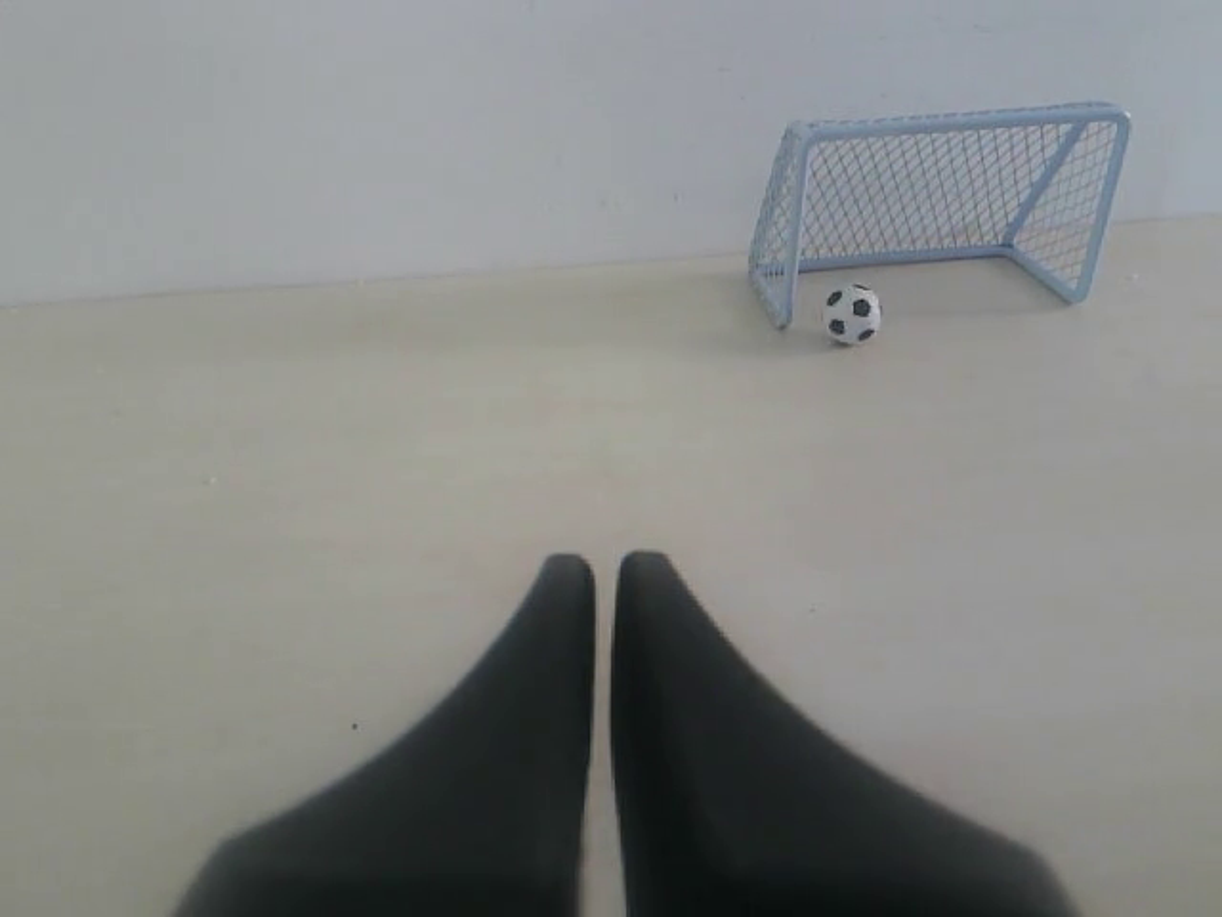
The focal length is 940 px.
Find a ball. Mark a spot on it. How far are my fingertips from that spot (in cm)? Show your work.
Where the fingertips would meet: pixel (620, 666), depth ≈ 12.0 cm
Ball: pixel (850, 310), depth ≈ 56.3 cm
Forward = object depth − fingertip depth = 56.3 − 12.0 = 44.3 cm
Right of the fingertips ≈ 14.4 cm
Down from the fingertips ≈ -9.5 cm
Distance = √(forward² + right² + down²) = √(44.3² + 14.4² + (-9.5)²) = 47.5 cm
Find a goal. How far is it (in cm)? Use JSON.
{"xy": [1016, 182], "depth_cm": 67.3}
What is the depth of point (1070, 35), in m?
0.655
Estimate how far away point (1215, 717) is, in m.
0.334
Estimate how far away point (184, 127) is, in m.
0.635
